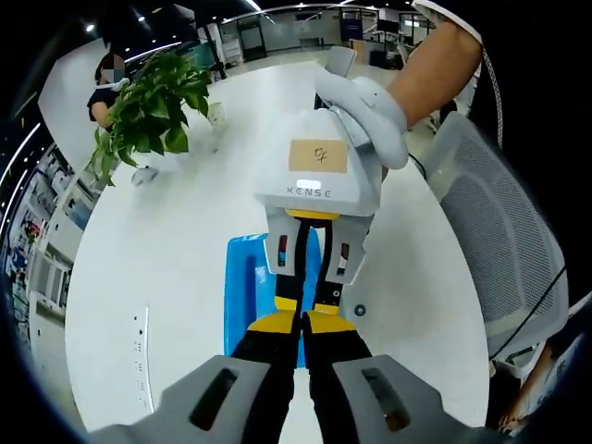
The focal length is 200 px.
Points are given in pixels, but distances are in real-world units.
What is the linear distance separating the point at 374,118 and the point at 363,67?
5.06m

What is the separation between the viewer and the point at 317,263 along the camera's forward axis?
25.3 centimetres

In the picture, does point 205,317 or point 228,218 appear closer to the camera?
point 205,317

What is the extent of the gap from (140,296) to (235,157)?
392 millimetres

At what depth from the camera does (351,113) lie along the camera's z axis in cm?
7.7

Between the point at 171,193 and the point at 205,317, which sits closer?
the point at 205,317

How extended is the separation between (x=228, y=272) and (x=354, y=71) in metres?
4.38

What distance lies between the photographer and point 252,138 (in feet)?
1.63

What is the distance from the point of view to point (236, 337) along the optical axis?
0.659 ft

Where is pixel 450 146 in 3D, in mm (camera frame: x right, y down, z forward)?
(306, -155, 287)

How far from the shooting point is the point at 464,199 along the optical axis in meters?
0.29

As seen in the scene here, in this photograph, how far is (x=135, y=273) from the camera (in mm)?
299

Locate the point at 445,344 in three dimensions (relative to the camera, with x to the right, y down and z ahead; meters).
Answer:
(0.205, 0.172, 0.177)

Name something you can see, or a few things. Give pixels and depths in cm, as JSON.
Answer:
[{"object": "washer", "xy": [360, 310], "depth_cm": 23.3}]

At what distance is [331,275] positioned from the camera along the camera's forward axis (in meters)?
0.16

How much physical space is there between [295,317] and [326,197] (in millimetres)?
75

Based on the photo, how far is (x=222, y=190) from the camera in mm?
392

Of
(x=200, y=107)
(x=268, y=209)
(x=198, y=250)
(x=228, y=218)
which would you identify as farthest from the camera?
(x=200, y=107)
